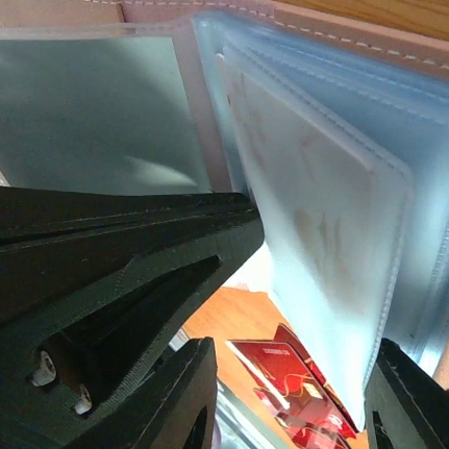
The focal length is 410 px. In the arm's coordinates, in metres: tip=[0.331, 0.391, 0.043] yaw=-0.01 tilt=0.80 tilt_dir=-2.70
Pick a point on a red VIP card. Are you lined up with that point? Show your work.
Red VIP card: at (276, 368)
Where the gripper would land, going straight down: (322, 325)
Offset right in the image ~ -0.038 m
Offset up in the image ~ -0.109 m
Image right, in the arm's axes = (cos(yaw), sin(yaw)) = (cos(-0.01), sin(-0.01)) = (1.000, -0.010)
Image up, in the arm's axes = (-sin(yaw), cos(yaw)) = (0.010, 1.000)
Move = offset right * image right + offset up * image up = -0.038 * (1.000, -0.010) + (-0.109) * (0.010, 1.000) = (-0.039, -0.109) m
New position = tip + move = (0.331, 0.391) + (-0.039, -0.109) = (0.292, 0.282) m
Length of the move = sqrt((-0.039)**2 + (-0.109)**2) = 0.116 m
Lined up (within 0.02 m)? 0.116 >= 0.02, so no
